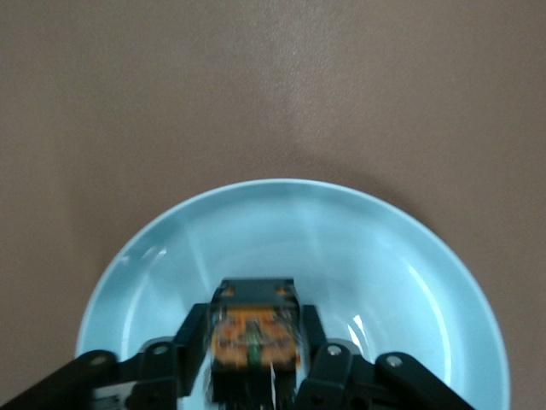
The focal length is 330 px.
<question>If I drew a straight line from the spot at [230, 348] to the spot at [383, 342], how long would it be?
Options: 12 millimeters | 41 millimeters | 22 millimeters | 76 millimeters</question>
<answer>76 millimeters</answer>
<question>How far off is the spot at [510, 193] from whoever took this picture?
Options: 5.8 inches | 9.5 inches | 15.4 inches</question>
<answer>5.8 inches</answer>
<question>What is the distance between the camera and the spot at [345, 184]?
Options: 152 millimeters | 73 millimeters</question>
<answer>152 millimeters</answer>
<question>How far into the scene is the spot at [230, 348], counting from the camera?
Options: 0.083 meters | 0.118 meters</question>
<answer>0.118 meters</answer>
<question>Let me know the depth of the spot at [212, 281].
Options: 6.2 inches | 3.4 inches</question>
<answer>6.2 inches</answer>
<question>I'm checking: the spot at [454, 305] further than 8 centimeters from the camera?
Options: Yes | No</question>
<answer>Yes</answer>
